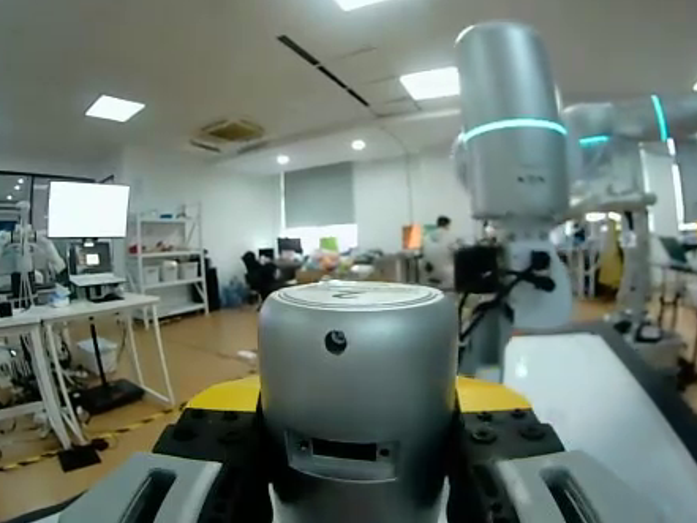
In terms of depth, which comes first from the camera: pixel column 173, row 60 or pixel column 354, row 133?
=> Pixel column 173, row 60
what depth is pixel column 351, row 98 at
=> 11.4 ft
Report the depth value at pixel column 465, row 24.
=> 6.6 ft
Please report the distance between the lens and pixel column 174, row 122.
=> 11.6 ft
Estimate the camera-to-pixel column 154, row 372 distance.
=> 7.9 ft
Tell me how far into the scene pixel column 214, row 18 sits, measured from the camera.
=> 5.8 ft
